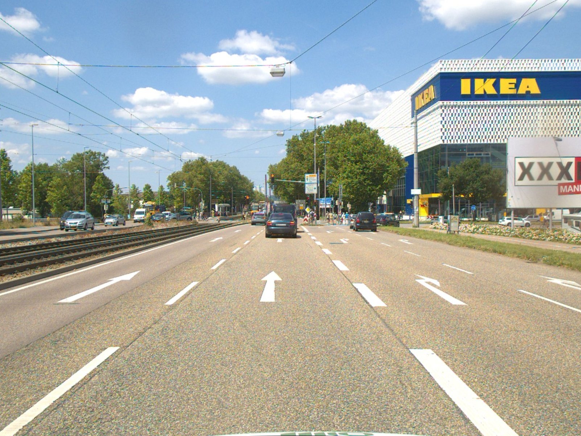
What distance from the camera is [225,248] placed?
23985mm

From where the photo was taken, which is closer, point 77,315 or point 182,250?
point 77,315

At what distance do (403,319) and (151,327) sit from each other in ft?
11.3

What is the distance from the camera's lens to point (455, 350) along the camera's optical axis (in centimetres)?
647

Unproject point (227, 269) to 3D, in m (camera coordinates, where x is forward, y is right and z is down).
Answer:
(15.36, -1.65, 1.27)

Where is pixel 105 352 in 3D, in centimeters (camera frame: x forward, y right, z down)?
(638, -200, 139)

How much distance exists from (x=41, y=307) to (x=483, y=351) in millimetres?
6822

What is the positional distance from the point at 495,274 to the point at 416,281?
127 inches

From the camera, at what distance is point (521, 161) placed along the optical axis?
36.3 metres

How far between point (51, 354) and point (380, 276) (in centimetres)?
882

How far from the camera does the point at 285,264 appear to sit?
54.7ft

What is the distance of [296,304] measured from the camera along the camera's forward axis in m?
9.63

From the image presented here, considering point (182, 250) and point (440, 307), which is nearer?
point (440, 307)

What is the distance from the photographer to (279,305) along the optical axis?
9.43 m

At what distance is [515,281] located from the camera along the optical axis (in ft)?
43.3

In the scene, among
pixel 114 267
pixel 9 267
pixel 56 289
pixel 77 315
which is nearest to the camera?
pixel 77 315

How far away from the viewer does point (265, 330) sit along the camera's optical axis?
7.54m

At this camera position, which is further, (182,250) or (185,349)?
(182,250)

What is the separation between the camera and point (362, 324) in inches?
311

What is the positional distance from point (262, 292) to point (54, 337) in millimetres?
4468

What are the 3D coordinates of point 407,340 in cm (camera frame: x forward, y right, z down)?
(686, 137, 137)

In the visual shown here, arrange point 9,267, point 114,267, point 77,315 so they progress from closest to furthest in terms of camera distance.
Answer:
point 77,315 → point 114,267 → point 9,267

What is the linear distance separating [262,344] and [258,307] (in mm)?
2565
